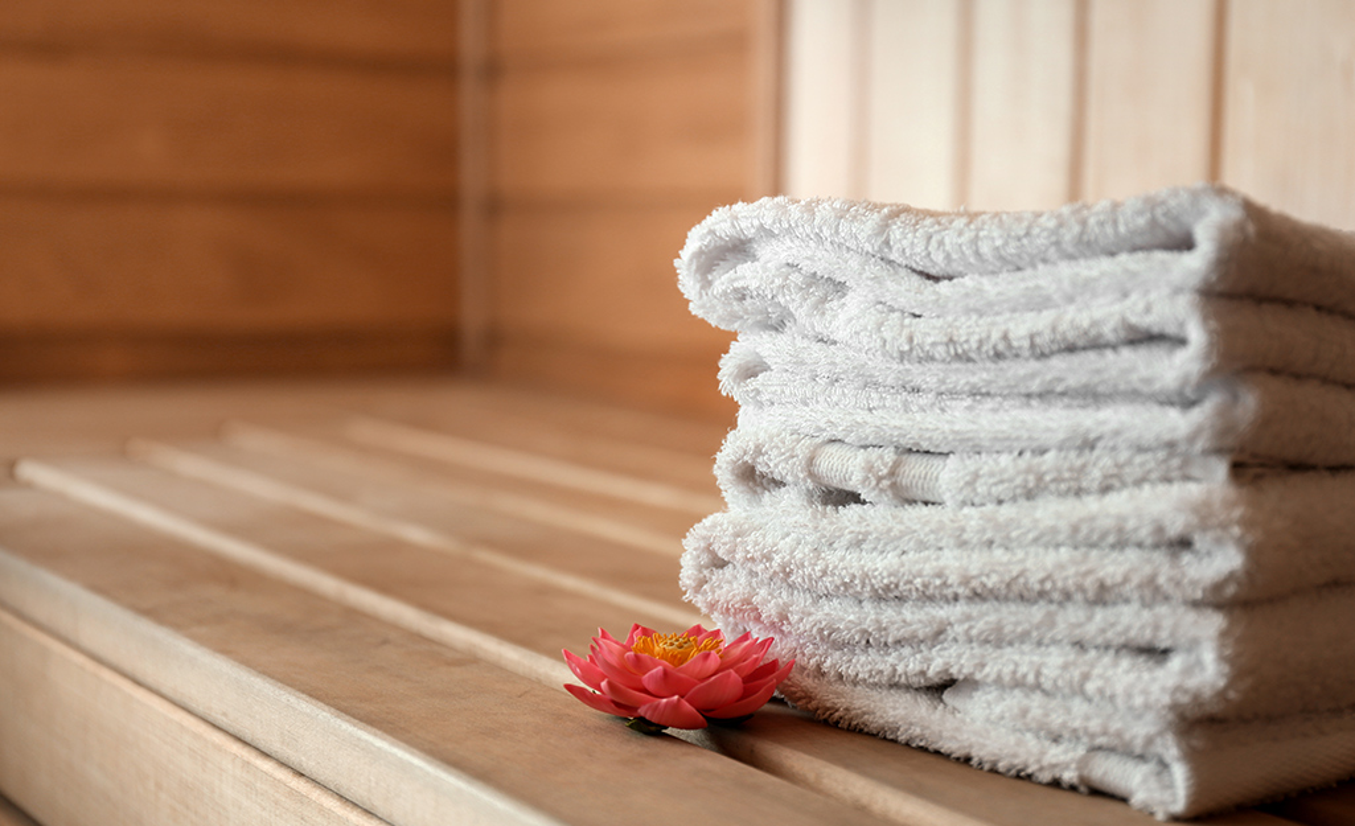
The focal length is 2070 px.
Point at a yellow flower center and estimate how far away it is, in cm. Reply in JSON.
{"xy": [673, 646], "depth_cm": 82.9}
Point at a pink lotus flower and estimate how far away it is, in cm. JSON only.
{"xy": [674, 677], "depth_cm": 80.7}
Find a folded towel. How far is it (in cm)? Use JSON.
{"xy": [939, 475], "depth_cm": 78.8}
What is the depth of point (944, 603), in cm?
78.9
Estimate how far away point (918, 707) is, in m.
0.81
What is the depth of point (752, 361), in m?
0.87
